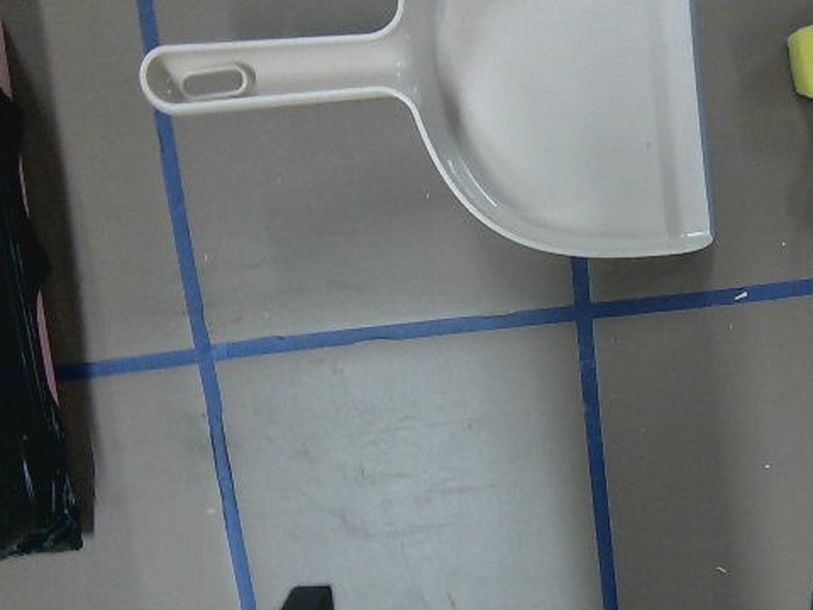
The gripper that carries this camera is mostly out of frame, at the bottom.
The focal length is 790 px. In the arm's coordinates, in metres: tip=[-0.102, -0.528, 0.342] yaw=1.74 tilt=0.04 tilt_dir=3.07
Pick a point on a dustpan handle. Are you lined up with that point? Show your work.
Dustpan handle: pixel (200, 78)
Spot straight below the gripper: (542, 373)
Gap right in the image ≈ -0.166 m
Gap up in the image ≈ 0.158 m
Image right, in the arm's axes = (cos(yaw), sin(yaw)) = (cos(1.74), sin(1.74)) = (-0.168, 0.986)
Image up, in the arm's axes = (-sin(yaw), cos(yaw)) = (-0.986, -0.168)
Move = gap right · image right + gap up · image up = -0.166 · (-0.168, 0.986) + 0.158 · (-0.986, -0.168) = (-0.128, -0.190) m
Target = tip + move = (-0.102, -0.528) + (-0.128, -0.190) = (-0.230, -0.718) m
Distance to move = √((-0.128)² + (-0.190)²) = 0.229 m
Lined up (within 0.02 m)? 0.229 ≥ 0.02, so no
